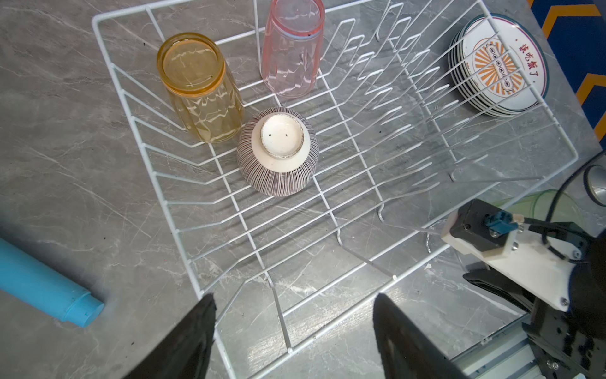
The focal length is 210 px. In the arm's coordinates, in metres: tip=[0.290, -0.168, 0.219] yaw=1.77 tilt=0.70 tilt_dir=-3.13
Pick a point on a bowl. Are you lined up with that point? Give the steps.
Bowl: pixel (278, 154)
Where the gripper would land, going straight down: (269, 259)
Gap right in the image ~ 0.004 m
Gap up in the image ~ 0.114 m
Image right, in the arm's axes = (cos(yaw), sin(yaw)) = (cos(1.77), sin(1.77)) = (-0.198, 0.980)
Image up, in the arm's axes = (-sin(yaw), cos(yaw)) = (-0.980, -0.198)
Move = gap right * image right + gap up * image up = 0.004 * (-0.198, 0.980) + 0.114 * (-0.980, -0.198) = (-0.113, -0.019) m
New position = tip + move = (0.290, -0.168) + (-0.113, -0.019) = (0.177, -0.187) m
Distance to move = sqrt((-0.113)**2 + (-0.019)**2) = 0.115 m
Lined up (within 0.02 m)? 0.115 >= 0.02, so no
